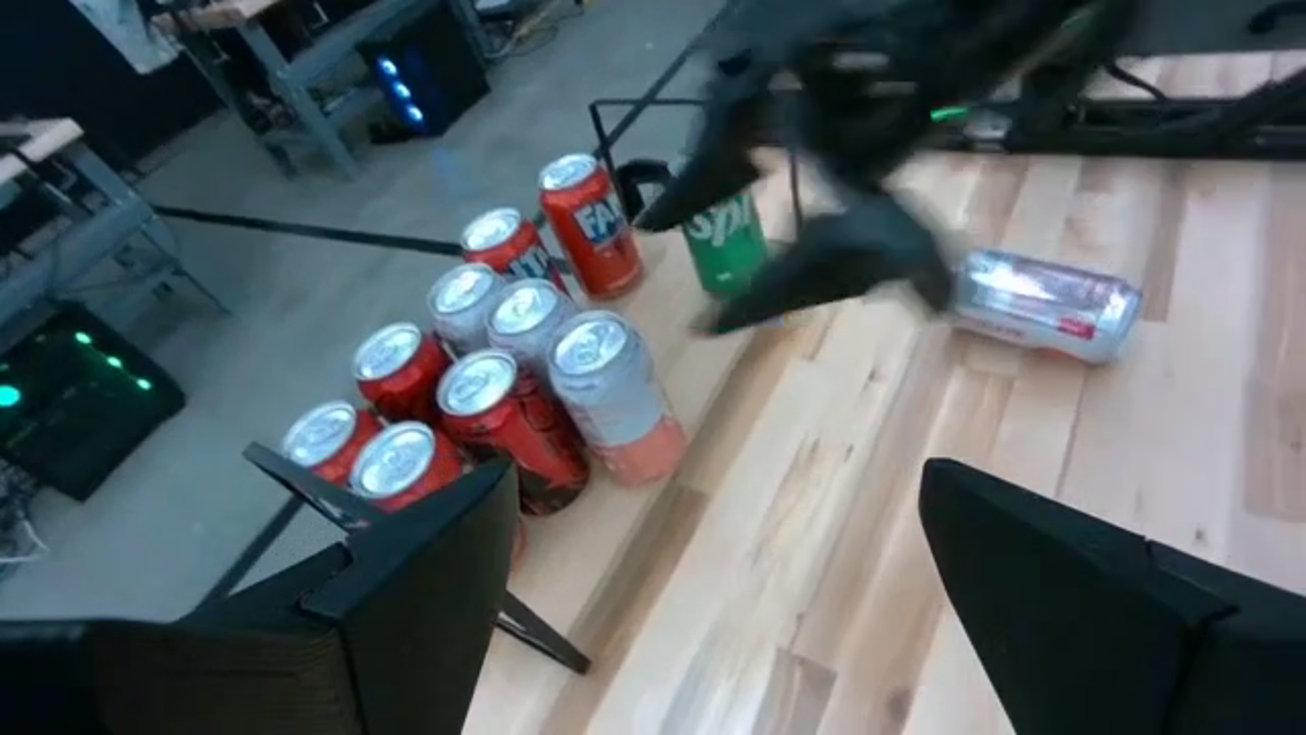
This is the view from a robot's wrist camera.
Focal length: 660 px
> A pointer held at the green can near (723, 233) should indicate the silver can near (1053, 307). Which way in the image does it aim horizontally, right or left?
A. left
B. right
B.
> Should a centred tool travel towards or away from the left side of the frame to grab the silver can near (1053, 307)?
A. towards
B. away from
B.
